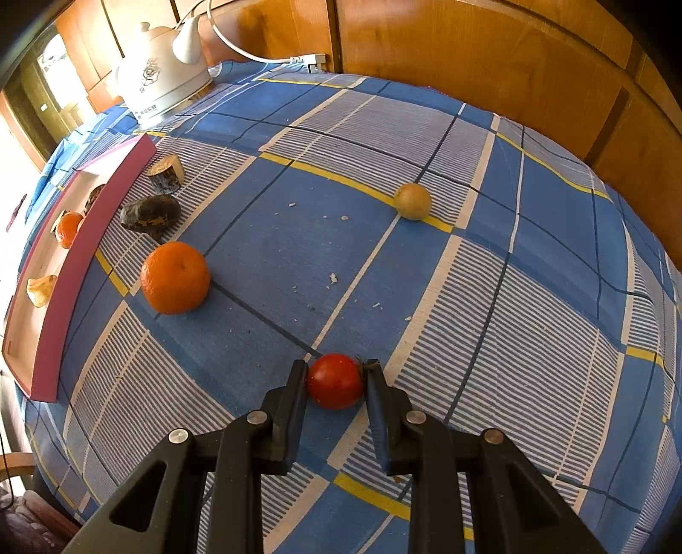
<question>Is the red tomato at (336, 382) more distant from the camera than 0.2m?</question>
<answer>no</answer>
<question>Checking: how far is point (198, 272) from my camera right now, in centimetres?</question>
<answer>About 13cm.</answer>
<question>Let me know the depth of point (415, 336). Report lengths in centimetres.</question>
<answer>Close to 13cm.</answer>
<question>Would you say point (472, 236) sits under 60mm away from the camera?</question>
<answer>no</answer>
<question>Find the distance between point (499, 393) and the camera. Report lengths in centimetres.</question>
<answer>Close to 11cm.</answer>
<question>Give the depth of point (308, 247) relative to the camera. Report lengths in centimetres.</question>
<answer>15cm from the camera.</answer>
